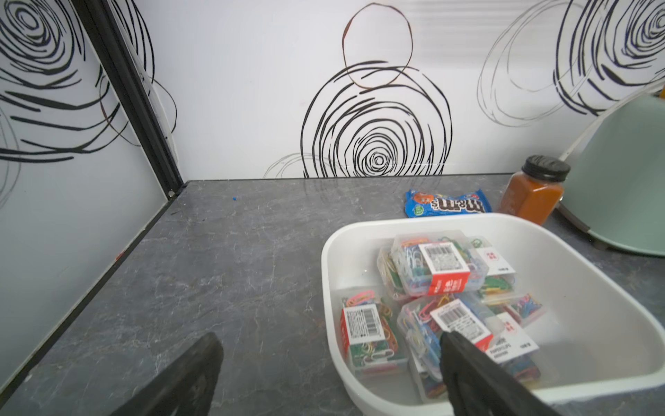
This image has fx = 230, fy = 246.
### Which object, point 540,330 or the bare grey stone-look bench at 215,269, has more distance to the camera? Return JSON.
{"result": "bare grey stone-look bench at 215,269"}

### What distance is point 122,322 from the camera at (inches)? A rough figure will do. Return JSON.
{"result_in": 10}

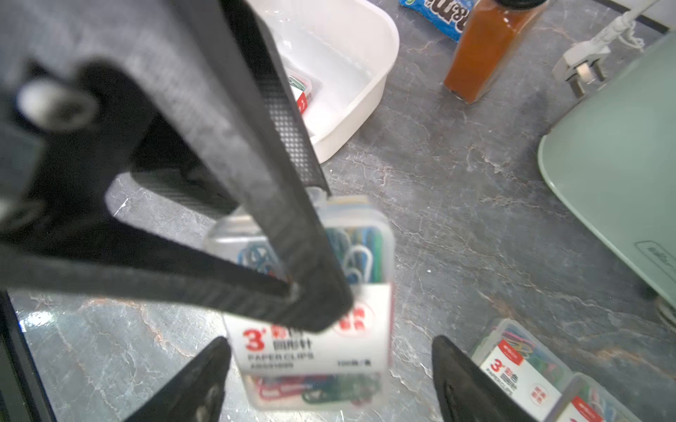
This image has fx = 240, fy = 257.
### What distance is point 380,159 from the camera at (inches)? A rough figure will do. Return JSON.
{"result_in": 10}

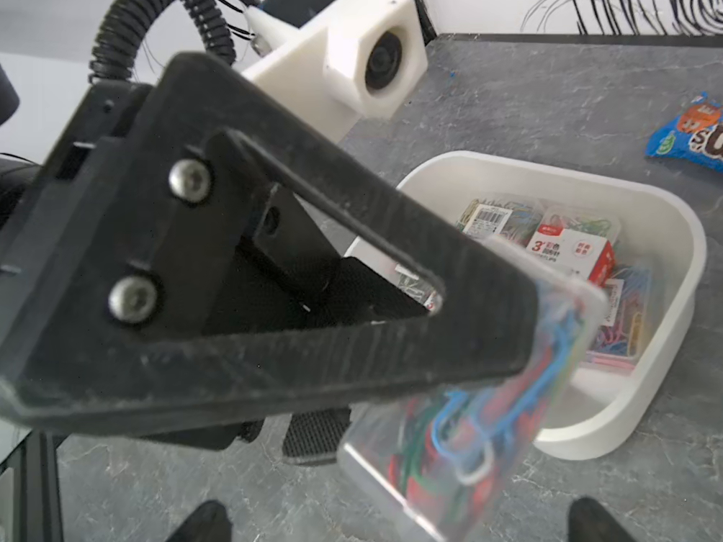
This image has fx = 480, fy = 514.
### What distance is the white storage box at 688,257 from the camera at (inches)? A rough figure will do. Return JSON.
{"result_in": 10}

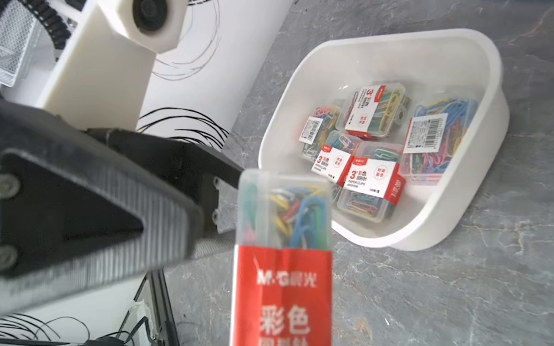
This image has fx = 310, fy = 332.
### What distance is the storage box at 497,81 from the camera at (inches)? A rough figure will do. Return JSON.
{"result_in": 8}

